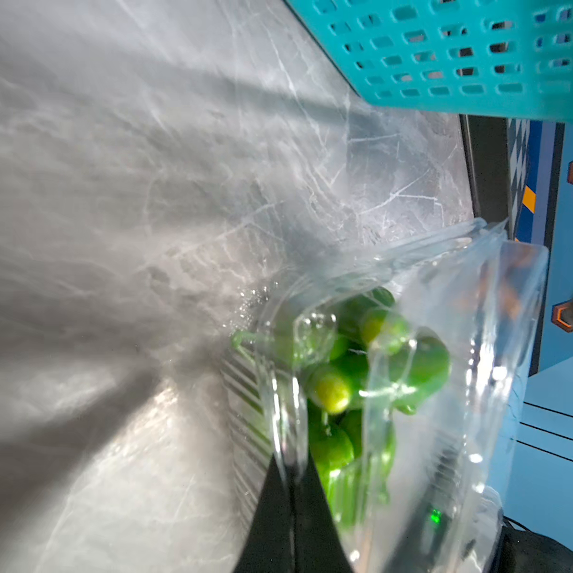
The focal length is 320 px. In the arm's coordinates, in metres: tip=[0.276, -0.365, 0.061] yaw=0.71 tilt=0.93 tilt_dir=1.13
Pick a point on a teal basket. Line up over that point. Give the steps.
Teal basket: pixel (502, 58)
Spot straight below the gripper: (209, 414)
Gap right in the image ~ 0.069 m
Gap up in the image ~ 0.119 m
Image right, in the arm's axes = (cos(yaw), sin(yaw)) = (cos(0.71), sin(0.71)) = (0.758, 0.652)
Image up, in the arm's axes = (-sin(yaw), cos(yaw)) = (-0.652, 0.758)
Move = gap right * image right + gap up * image up = 0.069 * (0.758, 0.652) + 0.119 * (-0.652, 0.758) = (-0.025, 0.135) m
New position = tip + move = (0.276, -0.365) + (-0.025, 0.135) = (0.251, -0.230) m
Distance to move = sqrt((-0.025)**2 + 0.135**2) = 0.137 m
Lined up to begin with (within 0.02 m)? 0.137 >= 0.02, so no
